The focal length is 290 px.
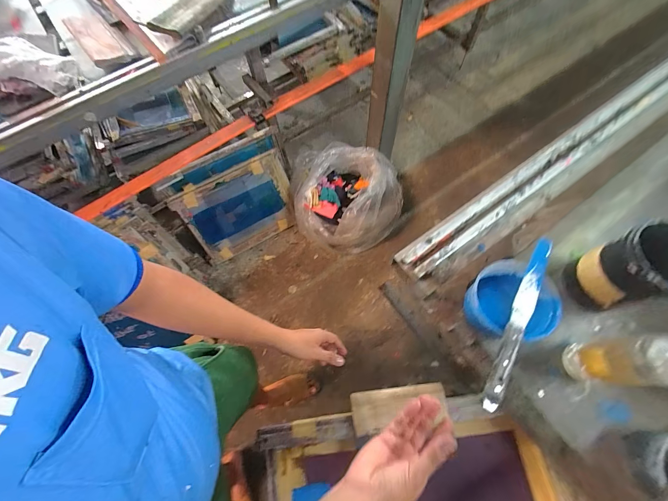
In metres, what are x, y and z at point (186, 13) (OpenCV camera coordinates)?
(-0.495, -0.796, 0.980)

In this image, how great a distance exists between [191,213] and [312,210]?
0.595 metres

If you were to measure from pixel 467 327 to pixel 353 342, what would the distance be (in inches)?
33.66

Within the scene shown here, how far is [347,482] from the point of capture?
34.5 cm

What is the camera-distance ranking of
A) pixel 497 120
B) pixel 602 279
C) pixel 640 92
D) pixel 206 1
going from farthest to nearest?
pixel 497 120, pixel 206 1, pixel 640 92, pixel 602 279

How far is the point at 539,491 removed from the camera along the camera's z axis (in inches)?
19.57

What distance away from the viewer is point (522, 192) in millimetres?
578

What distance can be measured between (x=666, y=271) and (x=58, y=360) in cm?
67.6

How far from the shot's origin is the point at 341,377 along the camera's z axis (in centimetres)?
125.4

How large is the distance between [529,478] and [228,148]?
4.831 ft

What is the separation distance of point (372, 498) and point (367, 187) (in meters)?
1.086

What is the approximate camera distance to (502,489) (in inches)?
20.56

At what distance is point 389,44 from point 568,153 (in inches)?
27.38

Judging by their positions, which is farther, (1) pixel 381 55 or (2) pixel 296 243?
(2) pixel 296 243

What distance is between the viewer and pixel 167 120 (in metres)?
1.236

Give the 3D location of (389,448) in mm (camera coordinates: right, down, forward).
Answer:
(71, 256, 377)

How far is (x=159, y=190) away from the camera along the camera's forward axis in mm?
1358

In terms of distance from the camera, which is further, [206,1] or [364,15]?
[364,15]

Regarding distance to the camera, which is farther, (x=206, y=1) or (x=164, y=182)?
(x=164, y=182)

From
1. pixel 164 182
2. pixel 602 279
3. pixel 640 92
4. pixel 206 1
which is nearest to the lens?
pixel 602 279

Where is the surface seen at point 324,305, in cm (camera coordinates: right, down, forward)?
(-4.7, 26.5, 139.8)

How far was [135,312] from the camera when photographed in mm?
398

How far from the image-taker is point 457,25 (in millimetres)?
1569
